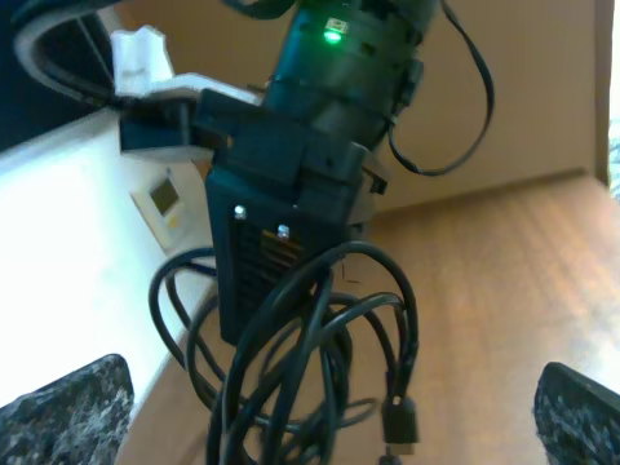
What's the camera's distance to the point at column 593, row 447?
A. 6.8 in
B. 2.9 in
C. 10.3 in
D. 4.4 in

B

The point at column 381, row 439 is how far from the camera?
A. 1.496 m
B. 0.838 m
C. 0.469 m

C

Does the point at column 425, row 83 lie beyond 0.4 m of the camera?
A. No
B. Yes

B

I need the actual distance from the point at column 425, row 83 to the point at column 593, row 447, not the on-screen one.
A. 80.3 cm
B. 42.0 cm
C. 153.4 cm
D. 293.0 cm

A

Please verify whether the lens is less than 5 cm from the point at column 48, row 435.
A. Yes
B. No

B

